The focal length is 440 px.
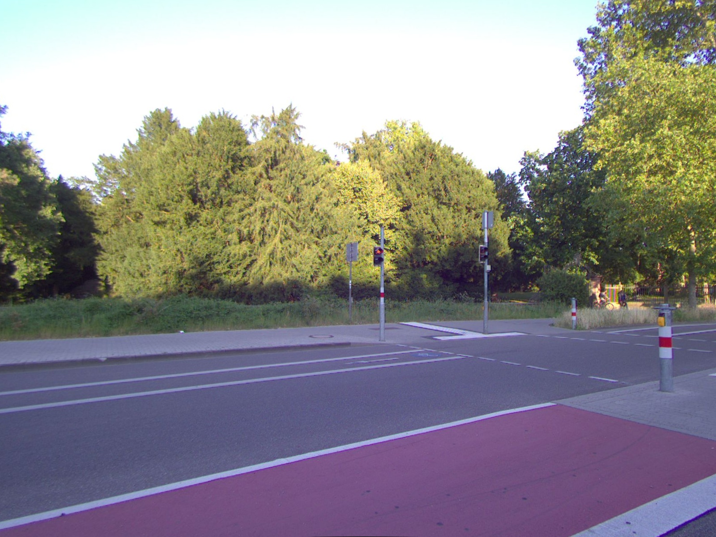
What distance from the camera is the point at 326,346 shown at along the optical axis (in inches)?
480

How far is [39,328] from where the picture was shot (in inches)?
523

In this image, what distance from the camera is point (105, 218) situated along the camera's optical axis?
4015cm

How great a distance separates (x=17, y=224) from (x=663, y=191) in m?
46.4

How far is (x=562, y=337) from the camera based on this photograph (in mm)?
13852

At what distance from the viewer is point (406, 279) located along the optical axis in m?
37.8

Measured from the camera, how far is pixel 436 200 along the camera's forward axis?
41.3 metres

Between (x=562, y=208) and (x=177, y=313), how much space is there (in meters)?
43.5

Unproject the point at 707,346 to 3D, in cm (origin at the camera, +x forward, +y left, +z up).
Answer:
(1146, -922, -198)

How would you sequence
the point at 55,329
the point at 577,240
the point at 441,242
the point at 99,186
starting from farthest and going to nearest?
the point at 577,240 > the point at 99,186 > the point at 441,242 > the point at 55,329

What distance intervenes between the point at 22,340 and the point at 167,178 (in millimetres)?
21833

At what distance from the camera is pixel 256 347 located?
451 inches

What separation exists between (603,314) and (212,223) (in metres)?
27.8

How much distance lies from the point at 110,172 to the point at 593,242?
4982cm

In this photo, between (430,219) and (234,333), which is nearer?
(234,333)

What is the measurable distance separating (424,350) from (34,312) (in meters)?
12.2

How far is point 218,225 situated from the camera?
35254 millimetres

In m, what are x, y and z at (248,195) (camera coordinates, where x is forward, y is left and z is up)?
(37.80, 9.32, 5.96)

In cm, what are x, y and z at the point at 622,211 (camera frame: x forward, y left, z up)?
(2611, -1581, 324)

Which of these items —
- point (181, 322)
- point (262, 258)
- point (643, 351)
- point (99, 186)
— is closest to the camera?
point (643, 351)

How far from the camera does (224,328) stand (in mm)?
15403

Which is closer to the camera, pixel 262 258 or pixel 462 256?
pixel 262 258
